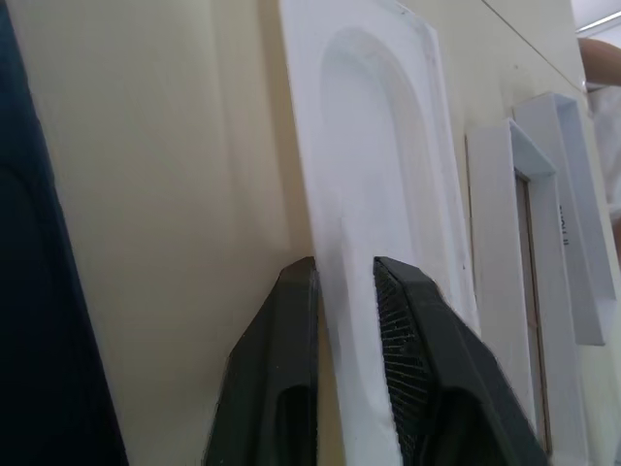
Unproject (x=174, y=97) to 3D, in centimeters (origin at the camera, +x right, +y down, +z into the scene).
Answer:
(-3.3, -3.3, 9.2)

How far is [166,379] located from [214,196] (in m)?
0.04

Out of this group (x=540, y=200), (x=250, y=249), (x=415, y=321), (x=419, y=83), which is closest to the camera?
(x=415, y=321)

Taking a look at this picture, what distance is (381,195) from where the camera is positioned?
0.466 ft

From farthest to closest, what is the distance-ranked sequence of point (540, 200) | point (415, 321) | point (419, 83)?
1. point (540, 200)
2. point (419, 83)
3. point (415, 321)

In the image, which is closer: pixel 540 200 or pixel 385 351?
pixel 385 351

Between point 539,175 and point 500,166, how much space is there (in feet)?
0.36

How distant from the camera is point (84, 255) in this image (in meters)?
0.07

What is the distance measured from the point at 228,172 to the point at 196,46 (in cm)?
3.3

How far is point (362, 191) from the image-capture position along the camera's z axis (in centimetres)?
13.2

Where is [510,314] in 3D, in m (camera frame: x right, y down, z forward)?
(0.094, 0.037, 0.179)

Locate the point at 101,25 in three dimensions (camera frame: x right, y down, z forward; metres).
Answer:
(-0.045, -0.045, 0.081)

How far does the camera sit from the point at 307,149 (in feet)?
0.36

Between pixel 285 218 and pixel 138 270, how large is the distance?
1.64 inches

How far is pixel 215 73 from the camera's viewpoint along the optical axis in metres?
0.10

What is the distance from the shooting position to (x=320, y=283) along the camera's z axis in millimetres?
102

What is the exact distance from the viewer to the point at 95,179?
0.08m

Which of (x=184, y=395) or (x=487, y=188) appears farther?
(x=487, y=188)

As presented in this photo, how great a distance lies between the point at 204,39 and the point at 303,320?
77 mm

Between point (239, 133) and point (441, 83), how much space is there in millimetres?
118

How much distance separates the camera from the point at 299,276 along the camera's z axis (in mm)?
85

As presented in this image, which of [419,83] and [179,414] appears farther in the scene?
[419,83]

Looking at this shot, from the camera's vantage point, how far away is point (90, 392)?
0.07 metres
